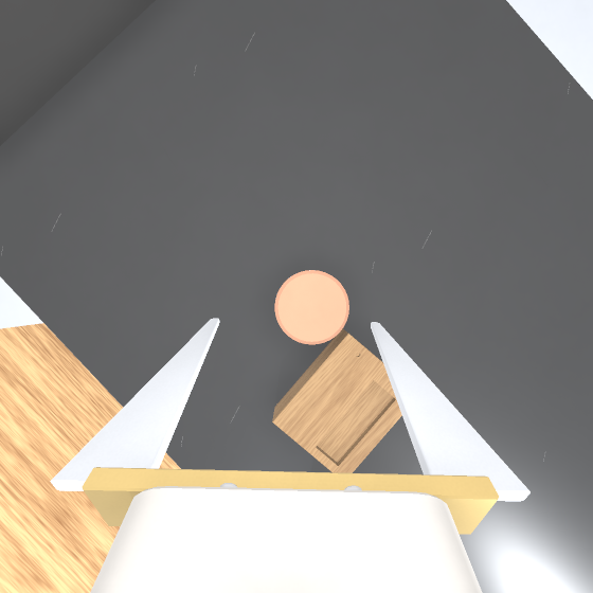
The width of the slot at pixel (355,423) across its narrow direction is 33mm.
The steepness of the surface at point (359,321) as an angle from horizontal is 0°.
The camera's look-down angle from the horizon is 89°.
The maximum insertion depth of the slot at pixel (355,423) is 7mm.
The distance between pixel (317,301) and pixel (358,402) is 125mm.
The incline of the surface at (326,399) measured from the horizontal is 0°.
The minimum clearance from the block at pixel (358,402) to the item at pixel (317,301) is 6mm.
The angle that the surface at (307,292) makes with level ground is 0°.
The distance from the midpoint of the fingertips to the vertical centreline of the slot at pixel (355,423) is 146mm.
